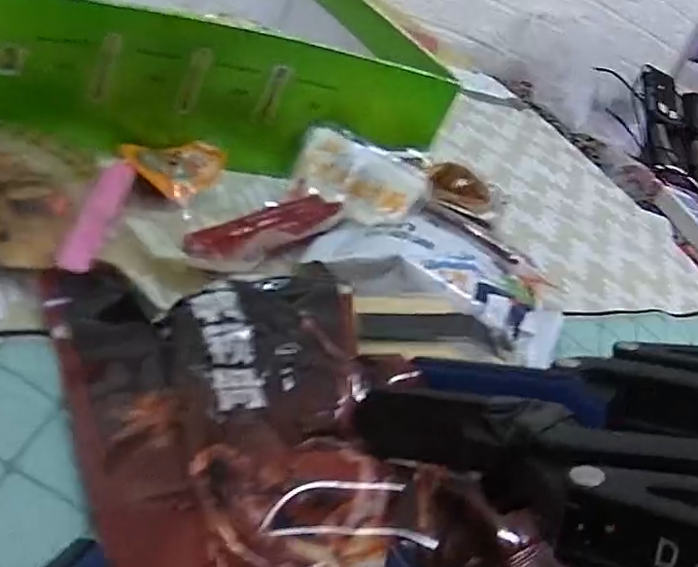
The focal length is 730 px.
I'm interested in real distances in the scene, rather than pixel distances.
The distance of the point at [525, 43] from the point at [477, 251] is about 38.0 in.
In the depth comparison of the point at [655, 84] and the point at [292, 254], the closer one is the point at [292, 254].
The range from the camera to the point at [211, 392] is 6.9 in.
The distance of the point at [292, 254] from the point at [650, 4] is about 49.0 in.
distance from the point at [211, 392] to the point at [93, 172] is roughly 4.3 in
